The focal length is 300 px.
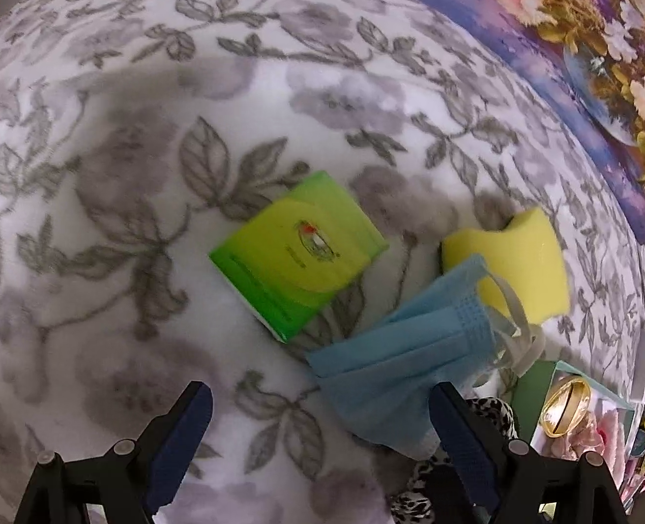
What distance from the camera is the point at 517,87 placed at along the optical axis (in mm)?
246

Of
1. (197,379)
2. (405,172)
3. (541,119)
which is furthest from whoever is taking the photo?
(541,119)

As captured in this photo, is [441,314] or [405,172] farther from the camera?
[405,172]

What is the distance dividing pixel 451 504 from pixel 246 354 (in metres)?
0.12

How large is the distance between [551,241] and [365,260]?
135 mm

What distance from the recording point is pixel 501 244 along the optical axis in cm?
13.9

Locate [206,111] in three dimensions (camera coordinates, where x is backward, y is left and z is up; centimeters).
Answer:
(-14.5, 6.3, 8.6)

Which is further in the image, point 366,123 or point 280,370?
point 366,123

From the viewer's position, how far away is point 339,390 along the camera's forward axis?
0.12 m

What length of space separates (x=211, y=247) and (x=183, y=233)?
1.5 cm

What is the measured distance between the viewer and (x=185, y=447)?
0.249 ft

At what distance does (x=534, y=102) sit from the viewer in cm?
25.2

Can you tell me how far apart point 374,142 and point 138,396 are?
18.4 cm

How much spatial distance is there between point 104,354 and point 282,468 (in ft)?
0.33

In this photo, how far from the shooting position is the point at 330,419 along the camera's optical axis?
5.13 inches

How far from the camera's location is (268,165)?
14.8 cm

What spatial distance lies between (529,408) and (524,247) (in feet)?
0.33

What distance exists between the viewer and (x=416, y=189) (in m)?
0.17

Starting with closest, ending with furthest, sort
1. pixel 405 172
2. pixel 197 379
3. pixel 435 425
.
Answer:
pixel 435 425 → pixel 197 379 → pixel 405 172

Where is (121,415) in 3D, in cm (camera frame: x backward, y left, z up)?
(-10.4, 9.5, -6.8)

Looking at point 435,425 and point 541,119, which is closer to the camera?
point 435,425

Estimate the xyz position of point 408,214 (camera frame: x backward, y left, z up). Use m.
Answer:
(-0.164, -0.048, 0.028)

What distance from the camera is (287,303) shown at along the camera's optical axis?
0.11 metres
